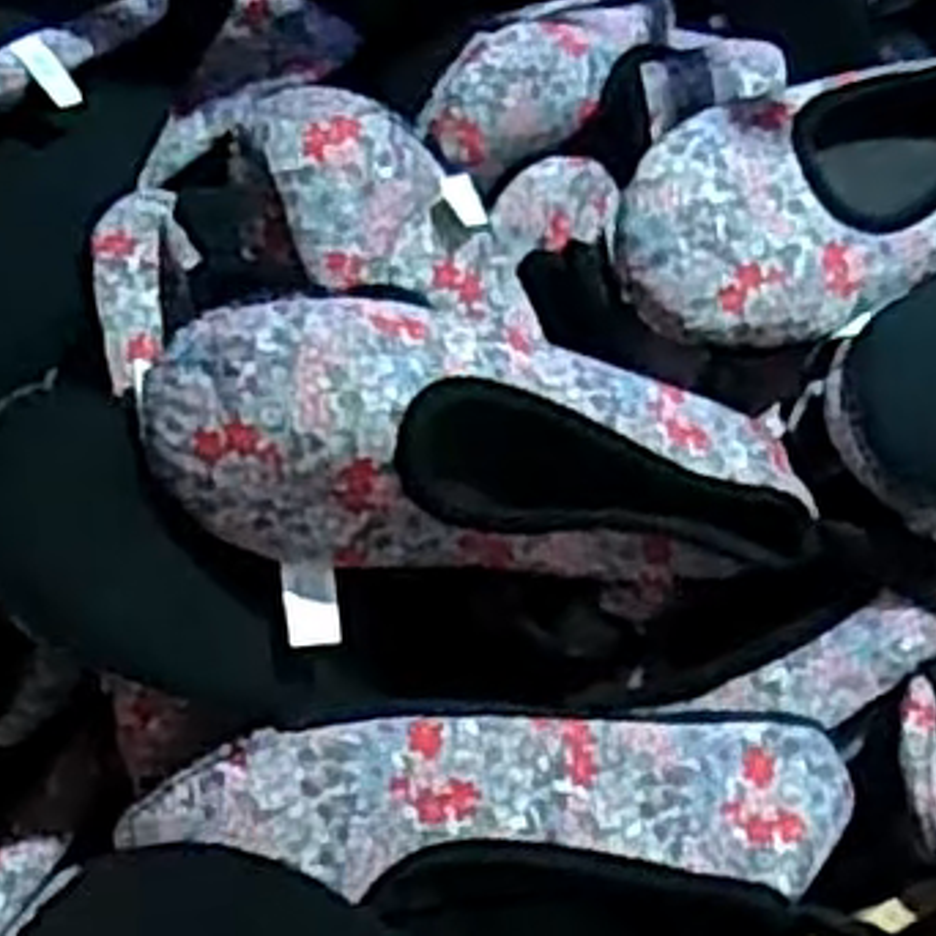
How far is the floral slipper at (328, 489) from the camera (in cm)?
60.0
